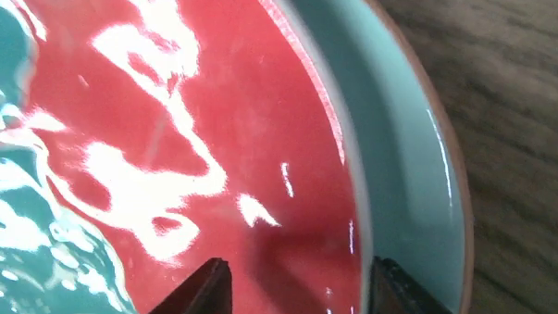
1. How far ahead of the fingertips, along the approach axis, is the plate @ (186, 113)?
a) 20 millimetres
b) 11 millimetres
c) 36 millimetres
c)
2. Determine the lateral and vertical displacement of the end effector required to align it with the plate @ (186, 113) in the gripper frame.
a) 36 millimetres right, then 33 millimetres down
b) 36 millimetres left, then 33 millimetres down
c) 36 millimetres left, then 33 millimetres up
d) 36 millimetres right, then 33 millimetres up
c)
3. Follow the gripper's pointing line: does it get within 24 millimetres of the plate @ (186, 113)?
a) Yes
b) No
b)
